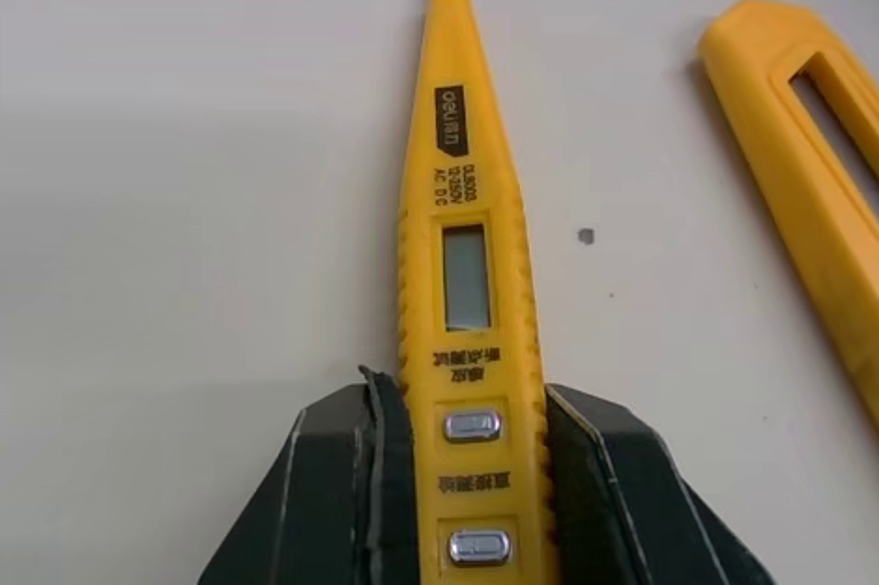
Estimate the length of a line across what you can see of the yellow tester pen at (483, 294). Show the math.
Actual span: about 1.9 cm
Endpoints: (398, 303), (532, 290)
Span in pixels = sqrt((532 - 398)^2 + (303 - 290)^2) = 135 px
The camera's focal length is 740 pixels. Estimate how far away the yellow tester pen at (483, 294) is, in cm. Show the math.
Distance = focal length * actual span / span in pixels = 740 * 1.9 / 135 = 10.4 cm
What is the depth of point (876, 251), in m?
0.117
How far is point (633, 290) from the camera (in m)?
0.120
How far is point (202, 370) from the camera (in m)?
0.109
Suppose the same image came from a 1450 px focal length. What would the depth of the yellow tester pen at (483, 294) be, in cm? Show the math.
Distance = focal length * actual span / span in pixels = 1450 * 1.9 / 135 = 20.4 cm
